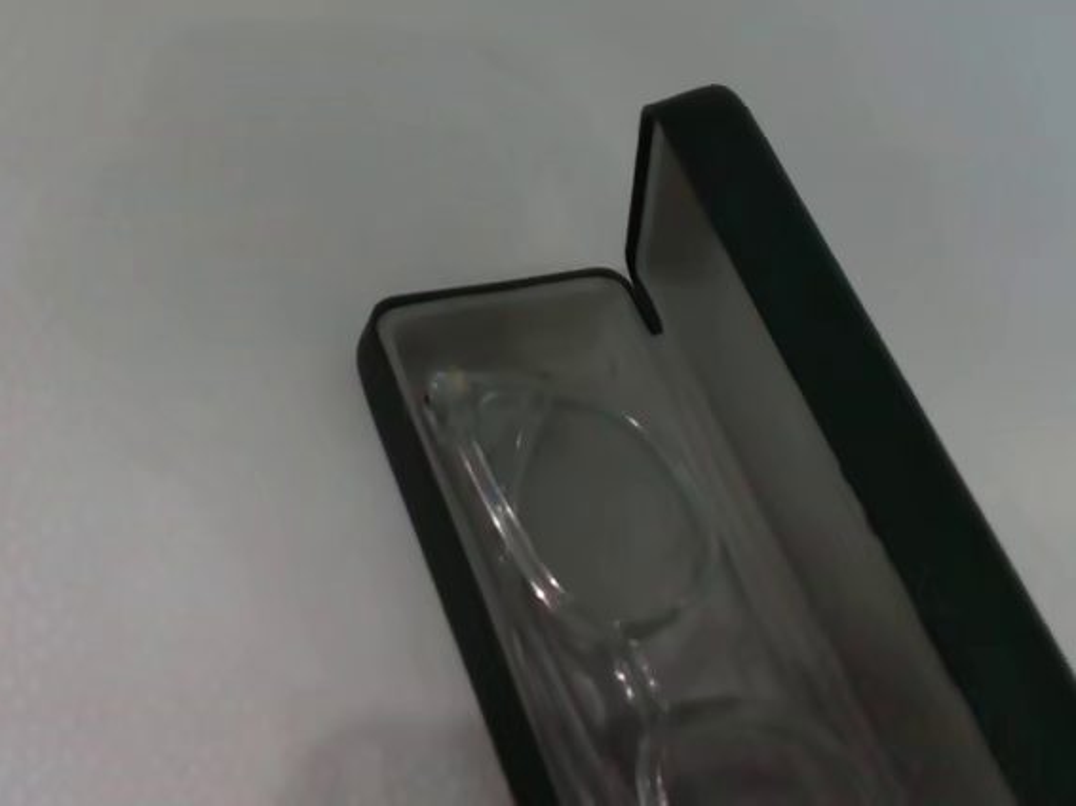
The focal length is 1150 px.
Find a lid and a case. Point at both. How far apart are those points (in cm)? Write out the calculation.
Lid: pixel (710, 173), depth ≈ 18.7 cm
Case: pixel (727, 582), depth ≈ 21.3 cm
Offset in the image plane ≈ 7.2 cm
Depth offset = 21.3 - 18.7 = 2.6 cm
Distance = √(offset in the image plane² + depth offset²) = √(7.2² + 2.6²) = 7.7 cm
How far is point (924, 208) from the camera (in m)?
0.307
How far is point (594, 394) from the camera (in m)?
0.224
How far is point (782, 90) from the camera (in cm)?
30.9
